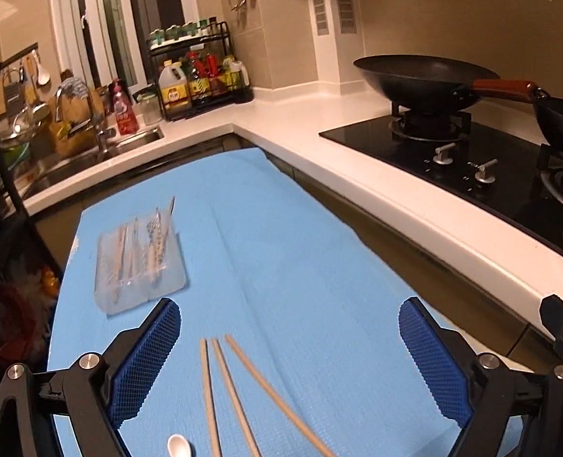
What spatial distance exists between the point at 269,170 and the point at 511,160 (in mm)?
555

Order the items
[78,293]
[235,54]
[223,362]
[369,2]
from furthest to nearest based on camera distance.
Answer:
[235,54]
[369,2]
[78,293]
[223,362]

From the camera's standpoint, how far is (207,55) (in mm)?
1203

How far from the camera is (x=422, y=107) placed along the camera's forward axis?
530mm

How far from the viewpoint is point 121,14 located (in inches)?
41.64

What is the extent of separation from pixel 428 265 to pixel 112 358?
0.418m

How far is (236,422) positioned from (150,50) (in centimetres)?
141.2

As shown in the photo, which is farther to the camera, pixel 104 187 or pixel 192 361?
pixel 104 187

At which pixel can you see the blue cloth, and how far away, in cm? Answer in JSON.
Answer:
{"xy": [290, 252], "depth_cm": 44.1}

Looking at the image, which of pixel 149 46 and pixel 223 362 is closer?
pixel 223 362

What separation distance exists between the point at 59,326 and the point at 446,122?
877mm

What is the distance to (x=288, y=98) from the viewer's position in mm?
1134

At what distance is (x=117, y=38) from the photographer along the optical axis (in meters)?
1.121

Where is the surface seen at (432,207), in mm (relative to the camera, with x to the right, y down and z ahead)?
(215, -29, 384)

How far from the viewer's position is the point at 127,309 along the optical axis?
1.265 ft

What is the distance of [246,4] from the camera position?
0.961 meters

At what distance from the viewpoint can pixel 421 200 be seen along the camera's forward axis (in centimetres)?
40.1

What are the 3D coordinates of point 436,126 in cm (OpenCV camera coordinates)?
(35.1, -23.1, 57.4)
